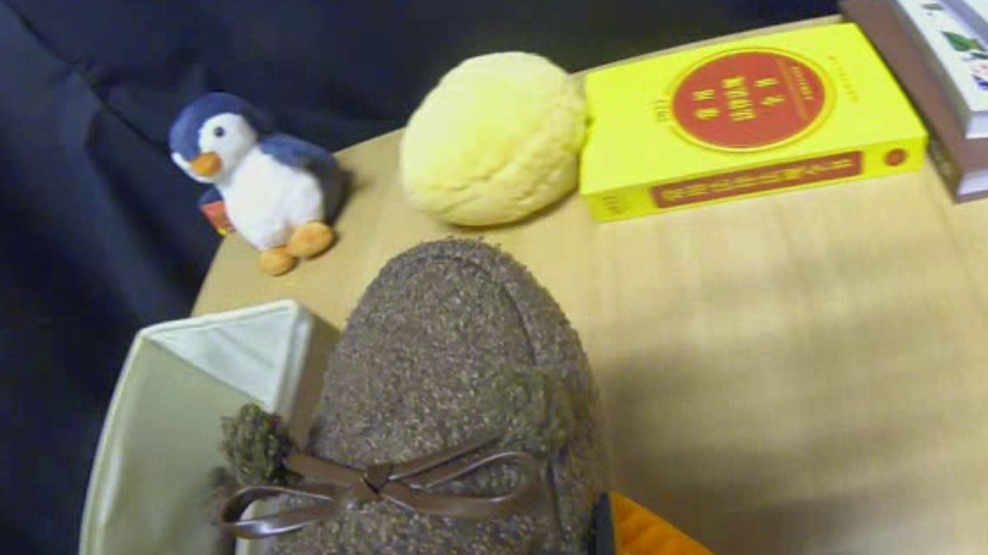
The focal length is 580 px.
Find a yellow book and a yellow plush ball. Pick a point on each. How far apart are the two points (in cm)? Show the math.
Yellow book: pixel (747, 117), depth ≈ 43.0 cm
Yellow plush ball: pixel (492, 136), depth ≈ 42.5 cm
Difference in the image plane ≈ 20.0 cm
Depth difference = 43.0 - 42.5 = 0.5 cm
Straight-line distance = √(difference in the image plane² + depth difference²) = √(20.0² + 0.5²) = 20.0 cm
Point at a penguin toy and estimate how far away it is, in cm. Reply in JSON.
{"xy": [259, 178], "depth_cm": 53.2}
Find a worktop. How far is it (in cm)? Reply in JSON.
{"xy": [983, 369], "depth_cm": 28.3}
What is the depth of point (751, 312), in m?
0.372
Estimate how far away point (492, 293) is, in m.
0.169
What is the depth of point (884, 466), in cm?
27.7
